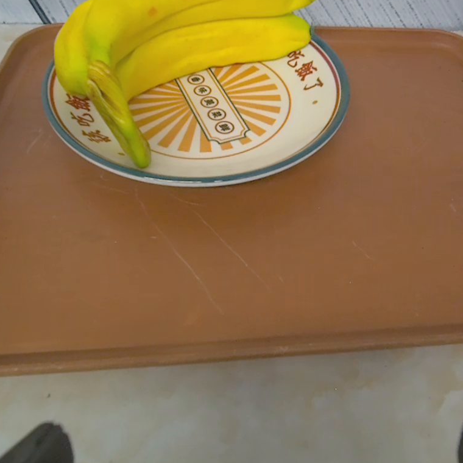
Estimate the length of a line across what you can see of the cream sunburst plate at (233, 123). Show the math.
Actual size ≈ 17.0 cm
Opposite edges: (57, 134), (347, 101)
Size in the image = √((347 − 57)² + (134 − 101)²) = 292 px
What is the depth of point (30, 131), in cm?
26.4
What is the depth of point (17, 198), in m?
0.227
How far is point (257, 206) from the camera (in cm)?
23.6
